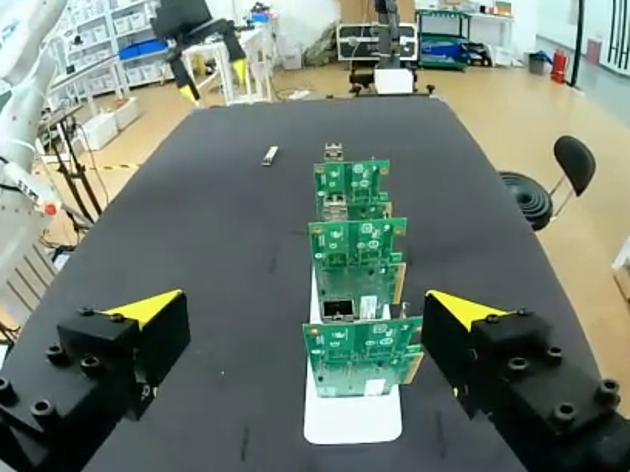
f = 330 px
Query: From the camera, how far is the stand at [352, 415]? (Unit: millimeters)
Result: 241 millimeters.
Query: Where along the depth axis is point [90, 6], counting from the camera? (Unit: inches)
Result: 121.2 inches.
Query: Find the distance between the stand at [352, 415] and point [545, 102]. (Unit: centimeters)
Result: 356.2 centimeters.
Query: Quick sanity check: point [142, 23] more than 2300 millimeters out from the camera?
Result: Yep.
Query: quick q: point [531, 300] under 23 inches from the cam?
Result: Yep.
